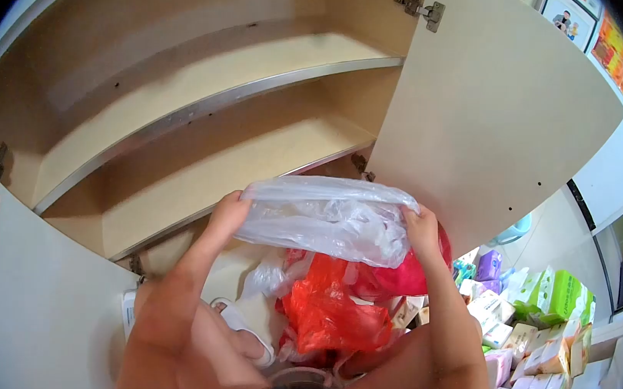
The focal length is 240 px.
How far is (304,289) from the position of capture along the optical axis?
1.825ft

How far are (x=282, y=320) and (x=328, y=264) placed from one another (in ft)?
0.81

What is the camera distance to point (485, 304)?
0.46m

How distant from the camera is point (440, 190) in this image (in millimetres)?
490

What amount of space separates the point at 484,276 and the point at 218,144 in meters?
1.01

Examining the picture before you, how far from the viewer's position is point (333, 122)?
62.4 centimetres

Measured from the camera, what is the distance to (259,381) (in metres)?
0.34

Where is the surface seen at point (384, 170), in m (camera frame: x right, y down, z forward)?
(0.196, -0.067, 0.617)

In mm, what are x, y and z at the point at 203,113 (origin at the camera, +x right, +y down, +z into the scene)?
(-313, -244, 616)

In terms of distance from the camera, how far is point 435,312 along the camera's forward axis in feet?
1.04

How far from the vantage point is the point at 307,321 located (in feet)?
1.67

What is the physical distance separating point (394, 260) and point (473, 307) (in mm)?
351

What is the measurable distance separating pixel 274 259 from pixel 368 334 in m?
0.36

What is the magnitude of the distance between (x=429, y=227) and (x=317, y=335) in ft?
1.18

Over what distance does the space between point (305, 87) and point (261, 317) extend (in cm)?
70.9

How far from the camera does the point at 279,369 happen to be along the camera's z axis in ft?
1.74

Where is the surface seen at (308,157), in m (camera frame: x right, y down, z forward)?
(-0.008, -0.089, 0.565)

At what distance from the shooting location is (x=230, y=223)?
1.192 ft
